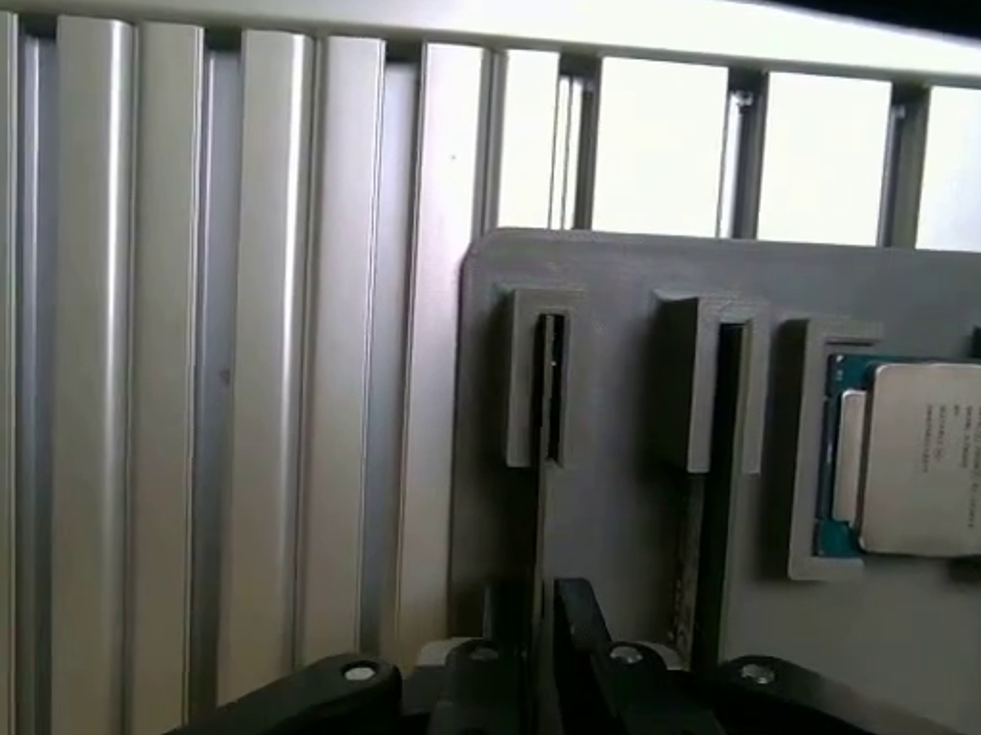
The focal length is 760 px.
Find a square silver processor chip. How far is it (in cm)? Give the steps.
Pixel: (949, 425)
Endpoints: (938, 556), (955, 363)
Size in the image = √((955 - 938)² + (556 - 363)²) = 194 px
True size ≈ 4.3 cm
Depth = focal length · true size / size in the image = 760 · 4.3 / 194 = 16.8 cm
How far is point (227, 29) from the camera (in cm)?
17.1
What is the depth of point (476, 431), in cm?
17.5
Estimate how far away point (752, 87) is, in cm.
17.8
